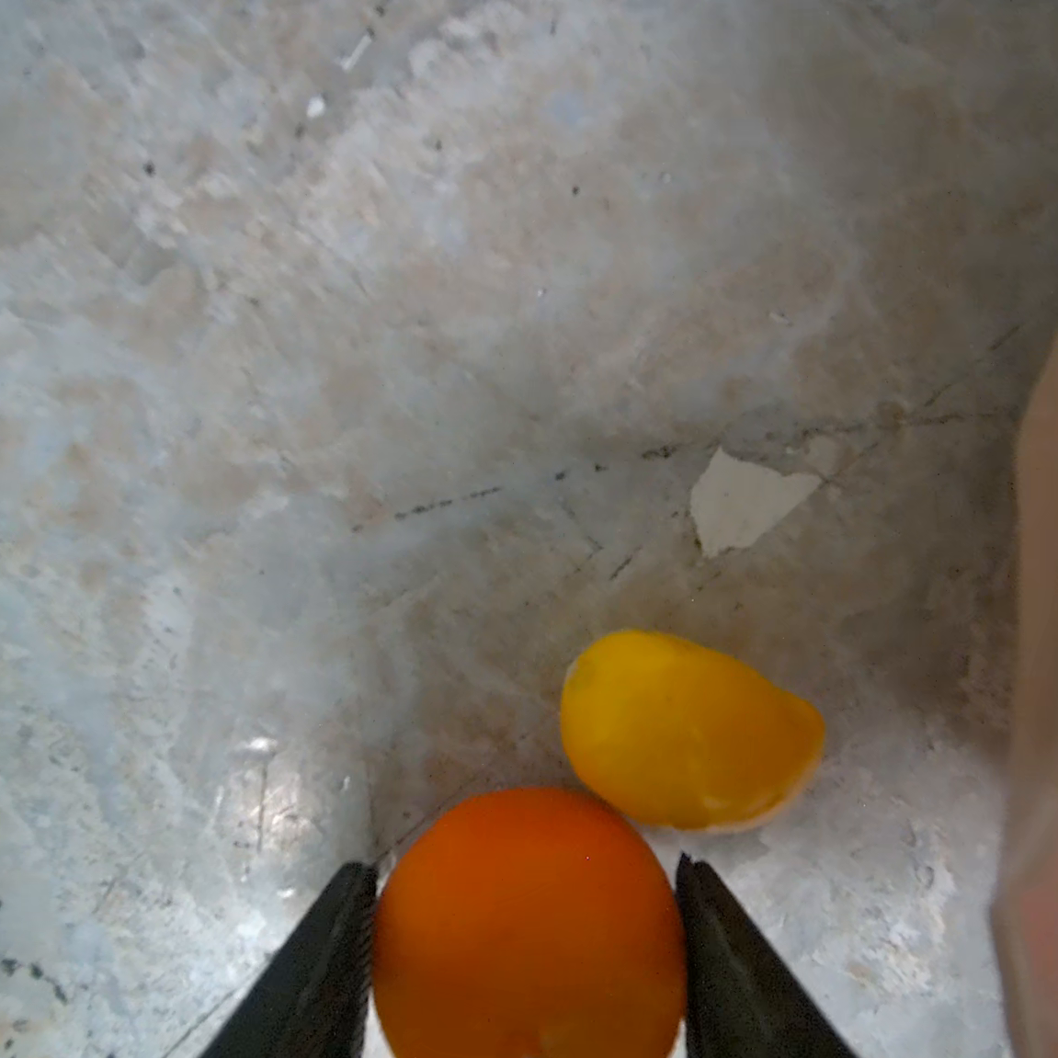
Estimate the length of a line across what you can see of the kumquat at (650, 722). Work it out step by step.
Actual span ≈ 3.6 cm
Edge pixels: (565, 680), (796, 795)
Span in pixels = √((796 - 565)² + (795 - 680)²) = 258 px
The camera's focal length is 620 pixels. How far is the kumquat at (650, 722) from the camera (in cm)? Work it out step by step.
Distance = focal length · actual span / span in pixels = 620 · 3.6 / 258 = 8.7 cm
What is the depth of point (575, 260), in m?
0.09
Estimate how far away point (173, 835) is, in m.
0.10
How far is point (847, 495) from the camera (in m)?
0.10
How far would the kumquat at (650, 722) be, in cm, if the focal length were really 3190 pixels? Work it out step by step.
Distance = focal length · actual span / span in pixels = 3190 · 3.6 / 258 = 44.5 cm
